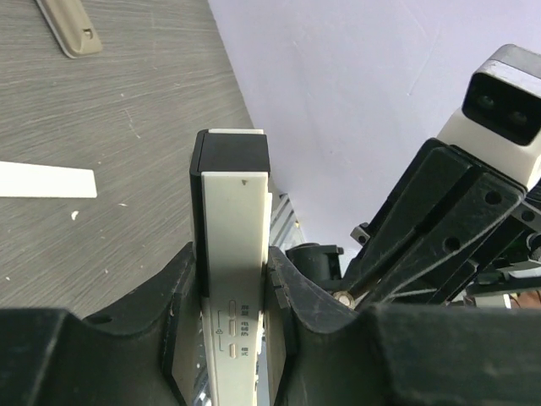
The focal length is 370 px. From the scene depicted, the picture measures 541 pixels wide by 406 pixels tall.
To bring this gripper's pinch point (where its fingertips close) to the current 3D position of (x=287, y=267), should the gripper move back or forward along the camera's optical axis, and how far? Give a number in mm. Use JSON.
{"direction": "back", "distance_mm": 36}

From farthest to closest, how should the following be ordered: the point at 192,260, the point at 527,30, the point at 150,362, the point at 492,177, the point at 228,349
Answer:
the point at 527,30
the point at 492,177
the point at 228,349
the point at 192,260
the point at 150,362

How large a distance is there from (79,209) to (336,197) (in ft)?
1.933

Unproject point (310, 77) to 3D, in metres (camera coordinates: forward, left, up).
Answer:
(0.738, -0.078, 0.250)

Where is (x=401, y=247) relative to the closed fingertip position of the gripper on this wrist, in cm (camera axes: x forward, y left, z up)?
(6.6, -9.0, -0.6)

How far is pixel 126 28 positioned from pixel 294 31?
364 millimetres

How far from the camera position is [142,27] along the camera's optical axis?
0.489 metres

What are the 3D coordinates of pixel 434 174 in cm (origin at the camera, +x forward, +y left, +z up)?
(21.6, -9.2, 1.6)

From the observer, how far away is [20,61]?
306 millimetres

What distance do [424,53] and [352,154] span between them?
22.1 cm

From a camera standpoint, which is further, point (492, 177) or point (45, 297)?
point (45, 297)

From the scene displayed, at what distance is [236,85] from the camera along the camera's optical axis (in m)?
0.748

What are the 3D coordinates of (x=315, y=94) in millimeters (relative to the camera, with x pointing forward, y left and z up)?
(749, -89, 219)

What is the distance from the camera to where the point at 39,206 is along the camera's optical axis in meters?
0.293

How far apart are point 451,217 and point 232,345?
5.49 inches

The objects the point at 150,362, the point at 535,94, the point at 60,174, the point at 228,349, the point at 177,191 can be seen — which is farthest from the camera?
the point at 177,191

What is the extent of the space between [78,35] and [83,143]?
4.29 inches

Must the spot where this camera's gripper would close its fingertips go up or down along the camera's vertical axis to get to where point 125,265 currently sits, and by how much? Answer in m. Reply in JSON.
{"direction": "down", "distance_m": 0.046}

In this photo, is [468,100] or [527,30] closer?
[468,100]

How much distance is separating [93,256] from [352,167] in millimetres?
582

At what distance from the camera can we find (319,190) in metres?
0.824

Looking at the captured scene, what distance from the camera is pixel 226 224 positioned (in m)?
0.109

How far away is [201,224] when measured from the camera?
108 mm

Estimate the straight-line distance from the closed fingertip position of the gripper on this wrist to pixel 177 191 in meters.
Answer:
0.349

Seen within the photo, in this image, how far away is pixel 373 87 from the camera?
72.3 centimetres

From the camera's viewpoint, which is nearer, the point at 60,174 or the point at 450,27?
the point at 60,174

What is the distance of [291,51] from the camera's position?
0.727 meters
